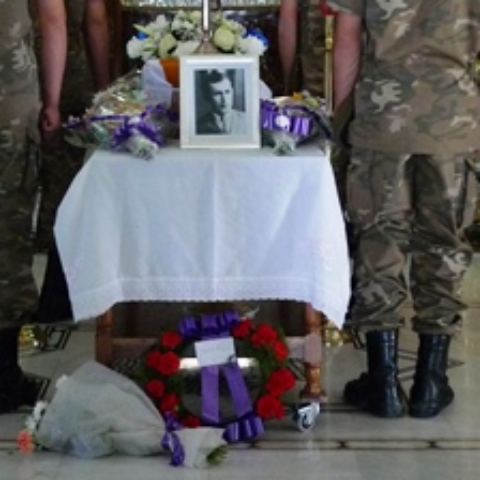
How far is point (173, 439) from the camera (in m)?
3.857
